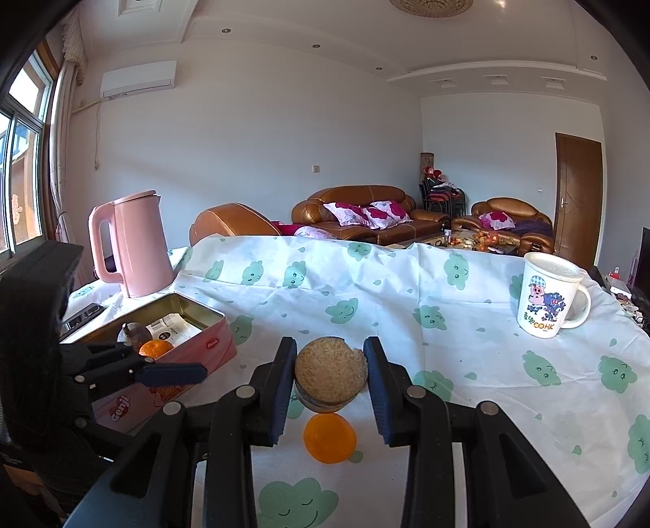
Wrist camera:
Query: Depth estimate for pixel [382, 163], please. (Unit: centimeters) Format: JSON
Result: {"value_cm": 353.1}
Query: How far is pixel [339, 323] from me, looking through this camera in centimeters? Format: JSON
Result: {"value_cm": 32.2}
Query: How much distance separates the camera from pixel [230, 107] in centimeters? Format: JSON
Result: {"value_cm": 202.2}
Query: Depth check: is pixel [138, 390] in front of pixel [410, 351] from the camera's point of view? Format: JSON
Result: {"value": true}
